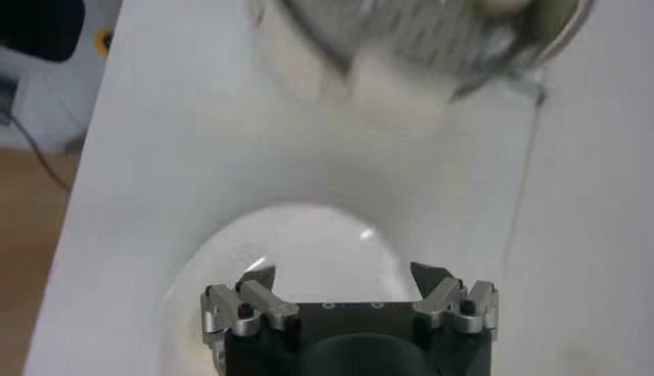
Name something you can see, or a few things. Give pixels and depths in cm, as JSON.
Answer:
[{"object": "plate", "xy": [297, 240], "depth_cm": 41.9}]

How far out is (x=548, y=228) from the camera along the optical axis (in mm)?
552

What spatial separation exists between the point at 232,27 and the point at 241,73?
54 mm

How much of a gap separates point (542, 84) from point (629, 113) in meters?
0.208

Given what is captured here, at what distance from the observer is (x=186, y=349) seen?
1.260ft

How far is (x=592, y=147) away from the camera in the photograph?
577mm

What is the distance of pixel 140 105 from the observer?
14.54 inches

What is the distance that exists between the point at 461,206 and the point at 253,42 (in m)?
0.366

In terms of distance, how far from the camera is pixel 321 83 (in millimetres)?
318

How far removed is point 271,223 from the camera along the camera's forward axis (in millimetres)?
402

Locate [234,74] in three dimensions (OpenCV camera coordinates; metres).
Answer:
(-0.113, -0.142, 0.398)

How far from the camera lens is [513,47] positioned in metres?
0.325

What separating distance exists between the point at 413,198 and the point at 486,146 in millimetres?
151

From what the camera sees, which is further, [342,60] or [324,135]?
[324,135]

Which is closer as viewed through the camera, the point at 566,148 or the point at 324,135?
the point at 324,135

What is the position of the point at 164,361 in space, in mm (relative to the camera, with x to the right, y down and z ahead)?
(-186, 187, 375)

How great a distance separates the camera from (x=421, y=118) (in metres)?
0.257

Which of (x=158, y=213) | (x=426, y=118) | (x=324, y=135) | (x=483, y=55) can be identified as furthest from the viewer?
(x=324, y=135)
